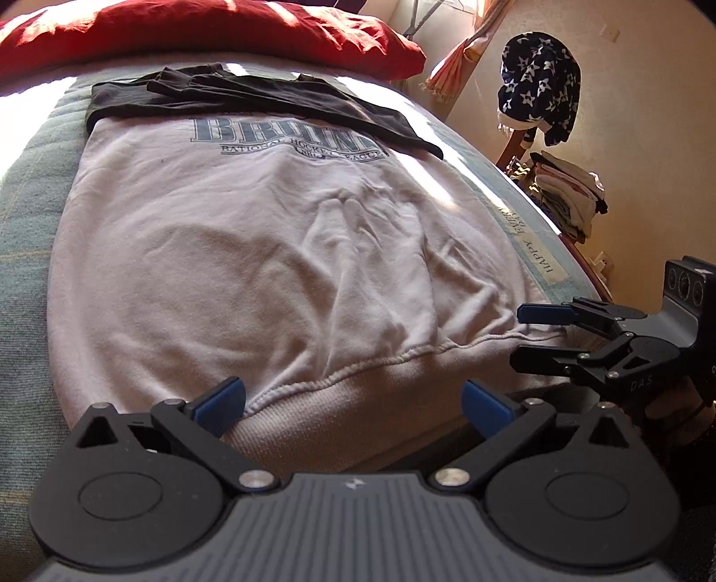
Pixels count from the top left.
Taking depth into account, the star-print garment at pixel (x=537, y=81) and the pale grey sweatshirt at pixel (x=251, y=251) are 1.073m apart.
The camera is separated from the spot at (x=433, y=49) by 1.751m.
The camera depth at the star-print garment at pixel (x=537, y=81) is 0.755m.
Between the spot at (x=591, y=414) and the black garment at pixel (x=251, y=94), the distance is 0.413m.
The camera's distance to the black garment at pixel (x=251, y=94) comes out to 0.320m.
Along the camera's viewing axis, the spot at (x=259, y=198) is 0.222m out.
